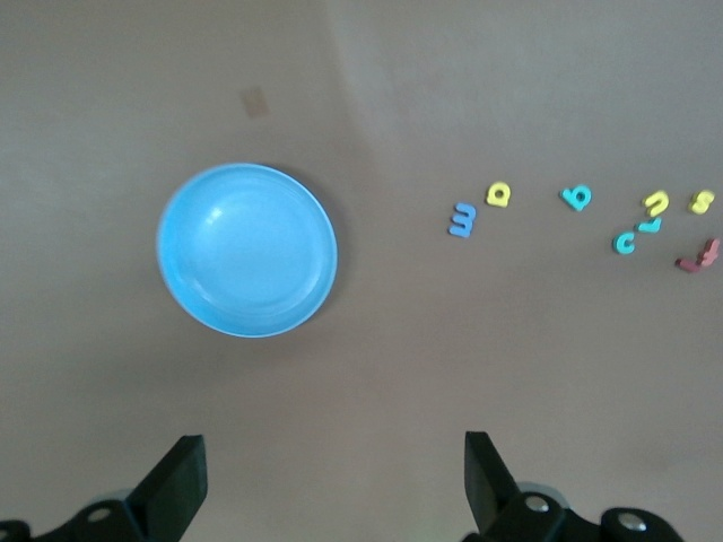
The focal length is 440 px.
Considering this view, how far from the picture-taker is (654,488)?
612 millimetres

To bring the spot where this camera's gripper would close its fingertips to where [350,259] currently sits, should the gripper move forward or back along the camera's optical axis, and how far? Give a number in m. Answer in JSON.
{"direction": "forward", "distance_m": 0.354}

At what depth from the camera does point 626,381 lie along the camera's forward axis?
569mm

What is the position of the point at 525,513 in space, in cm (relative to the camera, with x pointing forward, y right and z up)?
(10.0, 3.7, -5.5)

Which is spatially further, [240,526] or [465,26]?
[240,526]

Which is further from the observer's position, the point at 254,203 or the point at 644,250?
the point at 644,250

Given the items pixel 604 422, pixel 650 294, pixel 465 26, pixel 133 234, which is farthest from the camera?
pixel 604 422

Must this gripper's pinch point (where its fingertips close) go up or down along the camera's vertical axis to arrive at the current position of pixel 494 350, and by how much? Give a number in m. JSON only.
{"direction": "down", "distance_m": 0.032}

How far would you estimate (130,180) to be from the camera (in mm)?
487

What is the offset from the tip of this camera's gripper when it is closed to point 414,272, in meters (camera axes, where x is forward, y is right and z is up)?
(0.360, 0.069, 0.066)

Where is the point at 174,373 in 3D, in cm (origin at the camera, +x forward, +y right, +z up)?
(54.6, -23.9, -12.2)

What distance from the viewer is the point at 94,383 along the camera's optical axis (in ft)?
1.790

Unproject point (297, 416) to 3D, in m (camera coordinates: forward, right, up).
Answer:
(0.566, -0.087, -0.182)

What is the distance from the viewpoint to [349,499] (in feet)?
1.970

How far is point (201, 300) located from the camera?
51.1 cm

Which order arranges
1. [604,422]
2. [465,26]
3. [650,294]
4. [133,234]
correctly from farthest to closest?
[604,422] > [650,294] > [133,234] > [465,26]

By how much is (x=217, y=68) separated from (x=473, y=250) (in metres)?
0.348

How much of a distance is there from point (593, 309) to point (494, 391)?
0.161 metres

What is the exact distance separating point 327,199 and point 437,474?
1.306ft

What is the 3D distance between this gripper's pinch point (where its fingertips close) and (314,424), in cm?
43.0

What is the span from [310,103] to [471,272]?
0.879 ft

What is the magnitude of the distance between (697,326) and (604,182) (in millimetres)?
232

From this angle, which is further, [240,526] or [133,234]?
[240,526]

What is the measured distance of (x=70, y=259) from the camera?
1.661 feet

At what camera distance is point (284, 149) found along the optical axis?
0.485m

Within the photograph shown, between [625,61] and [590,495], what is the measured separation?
56.2 cm

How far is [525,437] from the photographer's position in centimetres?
58.5
